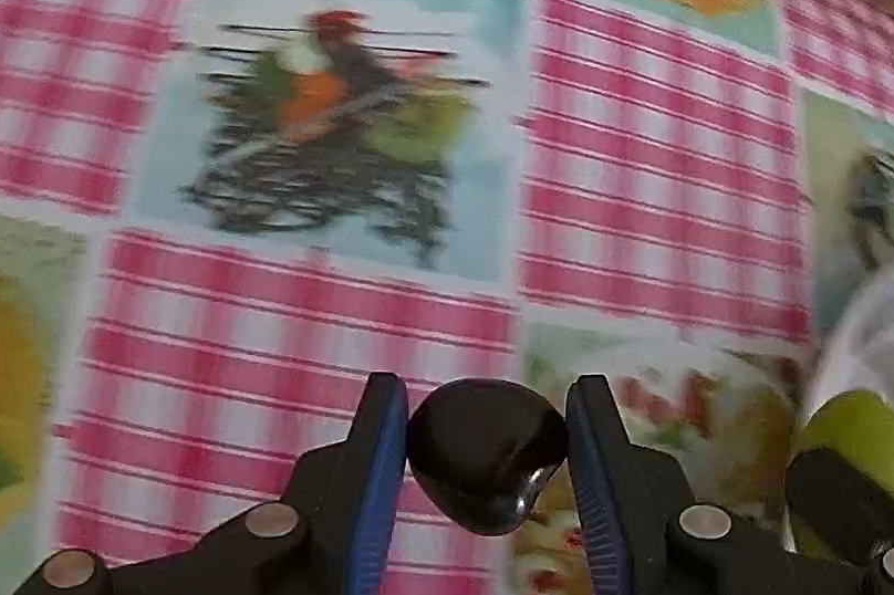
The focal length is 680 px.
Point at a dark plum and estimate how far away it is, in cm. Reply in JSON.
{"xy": [485, 450], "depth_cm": 11.6}
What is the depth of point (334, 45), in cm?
22.1
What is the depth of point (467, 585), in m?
0.175
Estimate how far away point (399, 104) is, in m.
0.221
